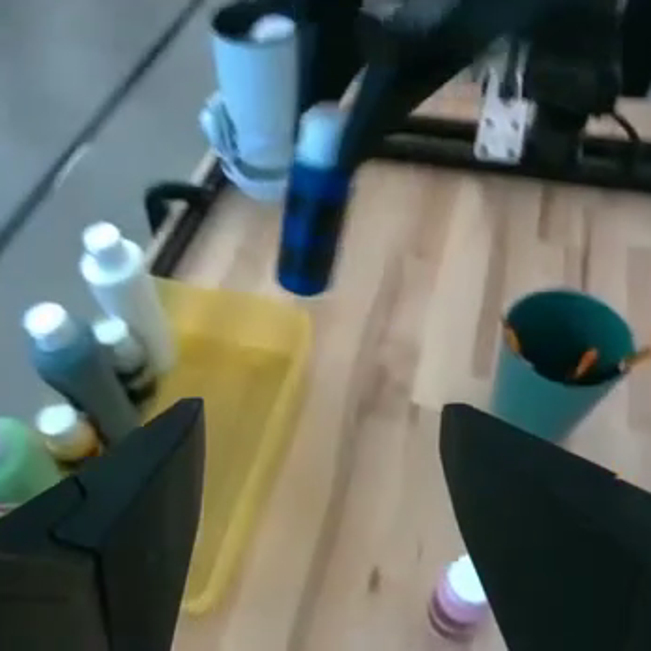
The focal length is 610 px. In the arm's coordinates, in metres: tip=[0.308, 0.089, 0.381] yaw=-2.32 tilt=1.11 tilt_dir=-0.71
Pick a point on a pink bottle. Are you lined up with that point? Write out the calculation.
Pink bottle: at (457, 603)
Spot straight below the gripper: below the image
Offset right in the image ≈ 0.074 m
Offset up in the image ≈ 0.063 m
Image right, in the arm's axes = (cos(yaw), sin(yaw)) = (cos(-2.32), sin(-2.32)) = (-0.681, -0.732)
Image up, in the arm's axes = (-sin(yaw), cos(yaw)) = (0.732, -0.681)
Move = offset right × image right + offset up × image up = 0.074 × (-0.681, -0.732) + 0.063 × (0.732, -0.681) = (-0.004, -0.097) m
Goal = tip + move = (0.308, 0.089) + (-0.004, -0.097) = (0.304, -0.008) m
Distance to move = √((-0.004)² + (-0.097)²) = 0.097 m
Lined up (within 0.02 m)? 0.097 ≥ 0.02, so no
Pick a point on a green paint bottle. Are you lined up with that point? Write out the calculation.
Green paint bottle: at (4, 464)
Spot straight below the gripper: below the image
Offset right in the image ≈ -0.196 m
Offset up in the image ≈ 0.132 m
Image right, in the arm's axes = (cos(yaw), sin(yaw)) = (cos(-2.32), sin(-2.32)) = (-0.681, -0.732)
Image up, in the arm's axes = (-sin(yaw), cos(yaw)) = (0.732, -0.681)
Move = offset right × image right + offset up × image up = -0.196 × (-0.681, -0.732) + 0.132 × (0.732, -0.681) = (0.230, 0.054) m
Goal = tip + move = (0.308, 0.089) + (0.230, 0.054) = (0.538, 0.143) m
Distance to move = √(0.230² + 0.054²) = 0.236 m
Lined up (within 0.02 m)? 0.236 ≥ 0.02, so no
